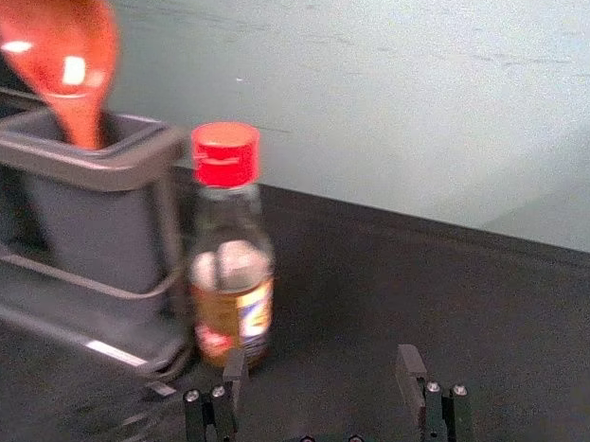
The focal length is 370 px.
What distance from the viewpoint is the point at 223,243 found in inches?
8.24

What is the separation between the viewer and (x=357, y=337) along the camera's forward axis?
0.978 feet

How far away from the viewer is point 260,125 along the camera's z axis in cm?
77.0

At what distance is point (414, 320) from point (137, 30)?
73.8 cm

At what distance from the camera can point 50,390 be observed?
9.59 inches

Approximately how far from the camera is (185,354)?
0.860 ft

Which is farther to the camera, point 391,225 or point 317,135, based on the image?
point 317,135

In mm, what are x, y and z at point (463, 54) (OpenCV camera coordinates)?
(270, -267, 591)

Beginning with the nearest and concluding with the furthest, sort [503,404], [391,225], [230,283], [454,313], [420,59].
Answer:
[230,283], [503,404], [454,313], [391,225], [420,59]

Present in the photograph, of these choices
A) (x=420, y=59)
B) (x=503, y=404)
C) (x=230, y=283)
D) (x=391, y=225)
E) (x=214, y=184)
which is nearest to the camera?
(x=214, y=184)

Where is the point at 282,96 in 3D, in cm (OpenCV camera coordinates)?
(-2.4, -24.1, 71.9)

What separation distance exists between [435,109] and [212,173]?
1.903 ft

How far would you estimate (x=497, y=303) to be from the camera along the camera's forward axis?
0.334 meters

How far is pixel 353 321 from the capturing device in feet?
1.017

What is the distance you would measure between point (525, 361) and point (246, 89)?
0.639m

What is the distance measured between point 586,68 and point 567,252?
348 mm

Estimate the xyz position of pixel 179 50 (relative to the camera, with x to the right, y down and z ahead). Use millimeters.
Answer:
(-225, -333, 725)

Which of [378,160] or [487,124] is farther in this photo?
[378,160]

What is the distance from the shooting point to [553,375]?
28.2 centimetres

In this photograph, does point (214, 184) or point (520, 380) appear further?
point (520, 380)

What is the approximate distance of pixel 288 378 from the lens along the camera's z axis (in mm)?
266

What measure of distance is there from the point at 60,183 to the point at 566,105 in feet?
2.315

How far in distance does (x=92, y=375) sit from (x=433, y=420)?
23.0cm
